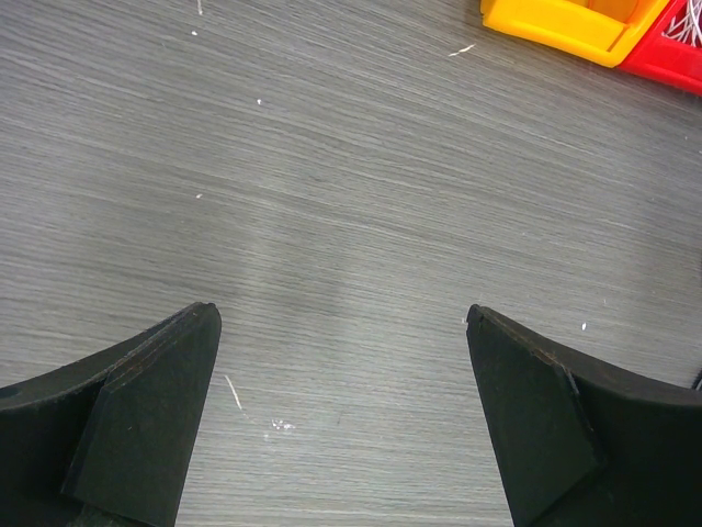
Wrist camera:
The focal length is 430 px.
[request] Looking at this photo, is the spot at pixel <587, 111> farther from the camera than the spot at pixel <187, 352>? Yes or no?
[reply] Yes.
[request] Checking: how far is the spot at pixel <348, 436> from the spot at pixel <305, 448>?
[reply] 0.030 m.
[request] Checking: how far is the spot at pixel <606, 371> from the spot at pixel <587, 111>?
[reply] 0.337 m.
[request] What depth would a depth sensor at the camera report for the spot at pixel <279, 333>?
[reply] 0.280 m.
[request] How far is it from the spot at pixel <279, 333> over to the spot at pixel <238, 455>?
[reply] 0.081 m.
